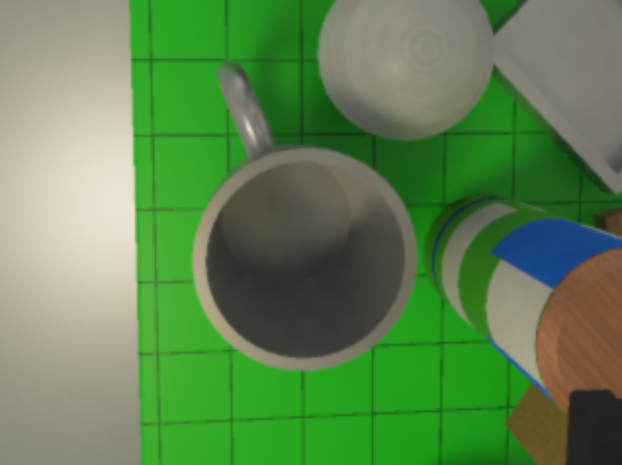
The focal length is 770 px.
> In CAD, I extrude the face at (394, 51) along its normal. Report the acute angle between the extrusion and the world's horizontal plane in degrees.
70°
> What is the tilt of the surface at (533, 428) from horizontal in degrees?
90°
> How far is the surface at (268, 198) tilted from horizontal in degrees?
0°
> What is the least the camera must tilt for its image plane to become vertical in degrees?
79°
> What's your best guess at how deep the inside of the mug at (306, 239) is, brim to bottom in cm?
8.7cm
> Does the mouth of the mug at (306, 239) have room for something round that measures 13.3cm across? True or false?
false
